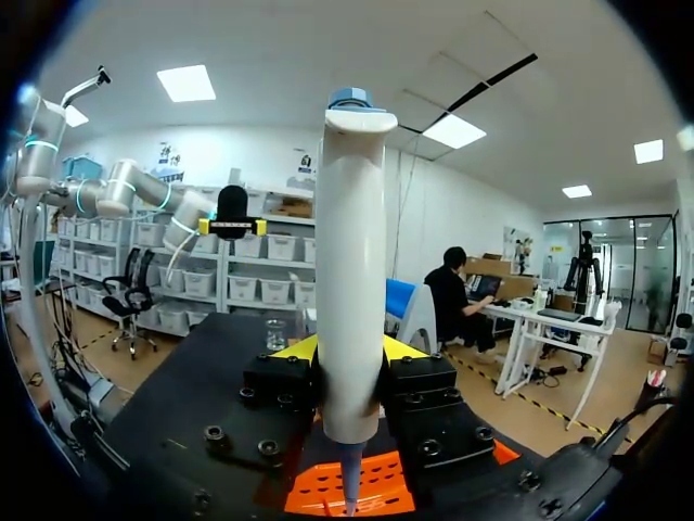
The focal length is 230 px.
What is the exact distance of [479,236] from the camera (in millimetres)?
3522

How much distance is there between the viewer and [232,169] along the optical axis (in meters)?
1.904

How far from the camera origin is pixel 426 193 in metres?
3.174

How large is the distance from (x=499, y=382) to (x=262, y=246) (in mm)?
2500

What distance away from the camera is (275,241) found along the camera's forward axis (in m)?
2.057

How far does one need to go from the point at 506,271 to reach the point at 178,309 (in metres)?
4.733

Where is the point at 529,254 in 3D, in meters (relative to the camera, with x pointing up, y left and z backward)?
(-0.030, -4.022, -4.023)

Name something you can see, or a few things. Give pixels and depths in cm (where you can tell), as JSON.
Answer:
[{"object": "orange bin", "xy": [381, 482]}, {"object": "upright pipette", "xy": [349, 271], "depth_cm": 6.9}]

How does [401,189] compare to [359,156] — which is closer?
[359,156]

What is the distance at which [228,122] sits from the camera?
230.7 cm

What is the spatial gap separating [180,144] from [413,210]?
3.365 meters

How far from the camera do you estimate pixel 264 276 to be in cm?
241.4

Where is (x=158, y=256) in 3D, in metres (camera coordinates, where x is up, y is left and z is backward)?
(-0.042, 2.324, -2.036)

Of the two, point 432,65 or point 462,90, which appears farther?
point 462,90

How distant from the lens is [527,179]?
3.034 m

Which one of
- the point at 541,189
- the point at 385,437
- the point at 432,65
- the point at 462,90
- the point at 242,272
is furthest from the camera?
the point at 541,189

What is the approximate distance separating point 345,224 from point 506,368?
205.2cm

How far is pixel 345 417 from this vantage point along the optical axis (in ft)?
0.244
